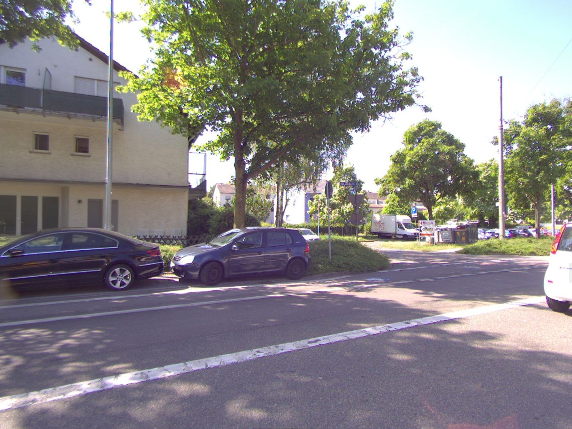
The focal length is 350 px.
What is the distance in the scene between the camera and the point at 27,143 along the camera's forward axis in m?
15.9

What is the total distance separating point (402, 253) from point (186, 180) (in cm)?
1220

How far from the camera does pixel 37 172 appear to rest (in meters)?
16.0

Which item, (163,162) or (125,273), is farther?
(163,162)

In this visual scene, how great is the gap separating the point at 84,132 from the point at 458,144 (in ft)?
89.1

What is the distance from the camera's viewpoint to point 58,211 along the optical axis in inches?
658

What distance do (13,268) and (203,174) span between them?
1309 centimetres

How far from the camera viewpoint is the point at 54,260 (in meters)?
7.63

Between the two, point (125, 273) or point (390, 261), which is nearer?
point (125, 273)

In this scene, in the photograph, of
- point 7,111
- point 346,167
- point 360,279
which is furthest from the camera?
point 346,167

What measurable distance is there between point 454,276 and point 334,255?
13.1 ft

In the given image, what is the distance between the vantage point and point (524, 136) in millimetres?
23033

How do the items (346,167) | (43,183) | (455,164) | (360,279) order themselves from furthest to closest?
(346,167) > (455,164) > (43,183) > (360,279)

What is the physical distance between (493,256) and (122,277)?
15937 mm

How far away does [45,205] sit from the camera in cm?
1612

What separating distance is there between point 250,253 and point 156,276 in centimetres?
272

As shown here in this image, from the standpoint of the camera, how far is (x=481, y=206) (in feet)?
195

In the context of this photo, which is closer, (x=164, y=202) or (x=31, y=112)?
(x=31, y=112)

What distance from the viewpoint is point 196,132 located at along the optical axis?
12842mm

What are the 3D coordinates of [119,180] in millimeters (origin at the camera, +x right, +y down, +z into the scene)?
(-7624, -1490, 16226)

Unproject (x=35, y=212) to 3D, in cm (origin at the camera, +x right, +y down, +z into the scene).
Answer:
(-1136, -8, 1606)

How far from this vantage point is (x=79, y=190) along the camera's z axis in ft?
54.6

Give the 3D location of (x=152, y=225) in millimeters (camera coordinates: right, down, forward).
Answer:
(-6757, 532, 17824)
